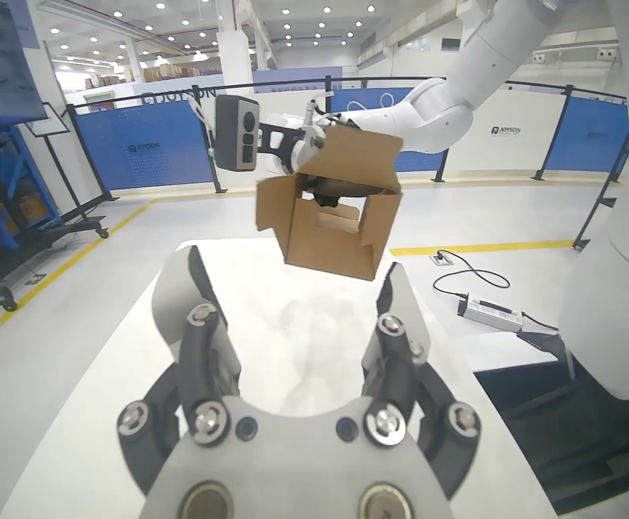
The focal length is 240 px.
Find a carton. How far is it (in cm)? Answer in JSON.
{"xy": [333, 232], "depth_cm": 19.4}
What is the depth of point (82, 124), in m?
2.548
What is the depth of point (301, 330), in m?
0.419
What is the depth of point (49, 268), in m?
1.733
